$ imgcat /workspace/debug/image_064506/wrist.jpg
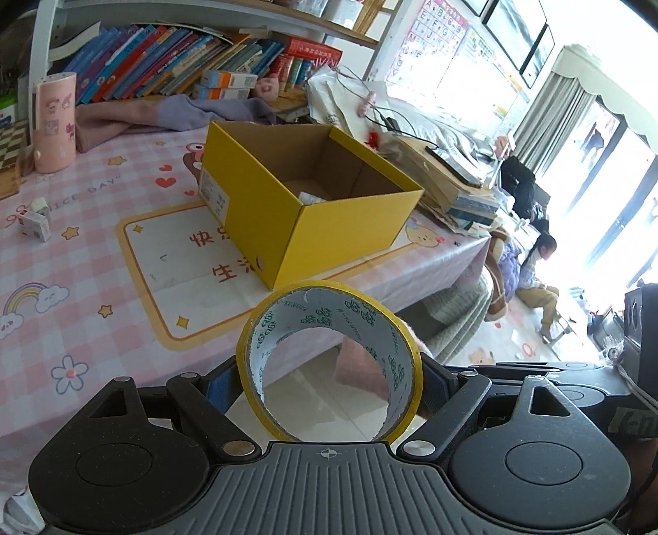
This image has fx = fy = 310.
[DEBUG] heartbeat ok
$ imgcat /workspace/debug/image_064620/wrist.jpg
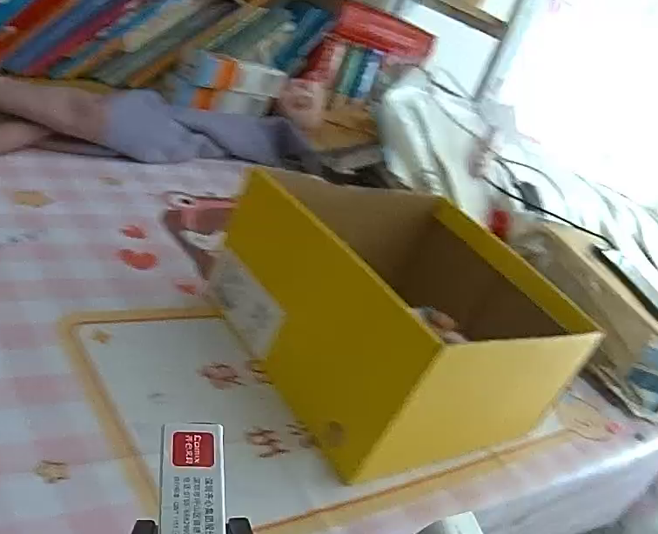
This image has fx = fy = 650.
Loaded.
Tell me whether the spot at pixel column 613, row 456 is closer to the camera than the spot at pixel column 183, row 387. no
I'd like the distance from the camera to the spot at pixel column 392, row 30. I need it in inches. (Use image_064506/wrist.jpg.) Roughly 28.2 in.
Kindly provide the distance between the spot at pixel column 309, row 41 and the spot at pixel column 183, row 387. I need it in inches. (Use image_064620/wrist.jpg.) ~27.6 in
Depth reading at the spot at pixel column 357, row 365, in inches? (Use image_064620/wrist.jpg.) Roughly 15.6 in.
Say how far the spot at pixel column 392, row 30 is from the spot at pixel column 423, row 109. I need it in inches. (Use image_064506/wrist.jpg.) They're about 38.5 in apart.
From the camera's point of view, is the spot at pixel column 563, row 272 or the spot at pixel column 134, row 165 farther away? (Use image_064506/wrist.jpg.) The spot at pixel column 563, row 272, it's more distant.
